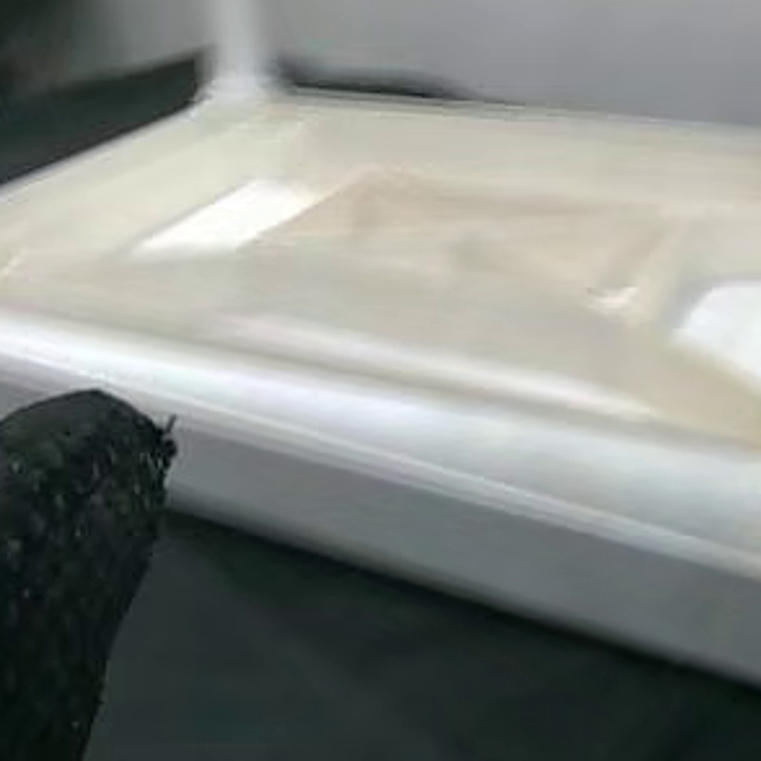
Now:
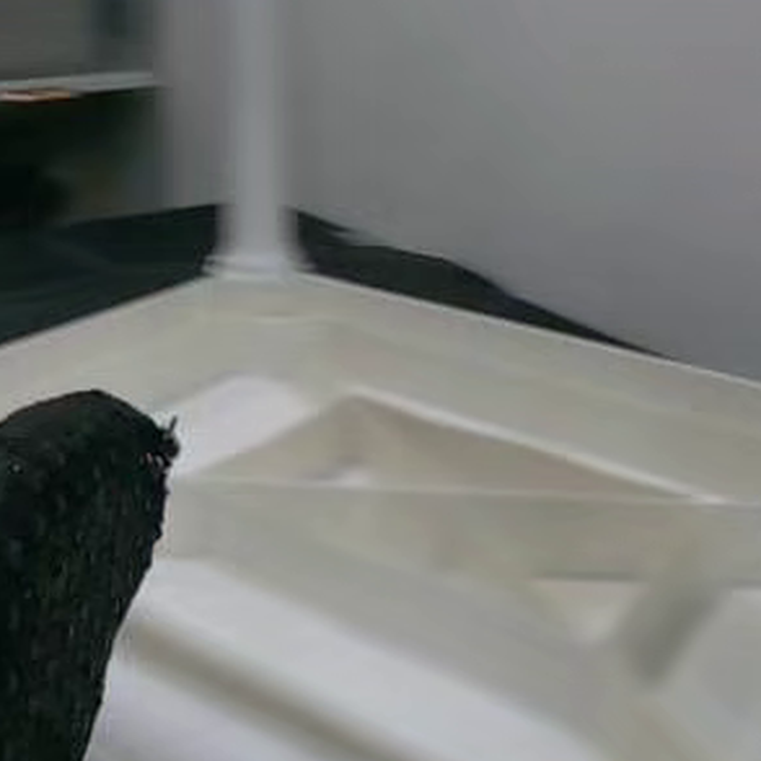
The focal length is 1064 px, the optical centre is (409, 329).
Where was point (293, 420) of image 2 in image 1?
[312, 202]
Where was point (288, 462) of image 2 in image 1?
[332, 228]
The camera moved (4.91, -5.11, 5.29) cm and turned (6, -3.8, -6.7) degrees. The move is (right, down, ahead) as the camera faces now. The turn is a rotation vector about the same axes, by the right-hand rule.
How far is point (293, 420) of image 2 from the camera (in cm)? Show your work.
Match in image 1: (312, 202)
Lens distortion: small
Corrected for the turn = (312, 202) rotated by (-6, 3.8, 6.7) degrees = (392, 308)
Disparity in y = 308 − 420 = -112 px
Pixels from centre = 308 − 329 = -21 px
Depth = (focal length × move down − pixels from centre × move ahead) ÷ disparity = (1064 × (-5.11) − (-21) × 5.29) ÷ (-112) = (-5437.04 − (-111.09)) ÷ (-112) = -5325.95 ÷ (-112) = 47.6 cm
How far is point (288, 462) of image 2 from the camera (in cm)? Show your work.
Match in image 1: (332, 228)
Lens distortion: small
Corrected for the turn = (332, 228) rotated by (-6, 3.8, 6.7) degrees = (409, 336)
Disparity in y = 336 − 462 = -126 px
Pixels from centre = 336 − 329 = 7 px
Depth = (focal length × move down − pixels from centre × move ahead) ÷ disparity = (1064 × (-5.11) − 7 × 5.29) ÷ (-126) = (-5437.04 − 37.03) ÷ (-126) = -5474.07 ÷ (-126) = 43.4 cm
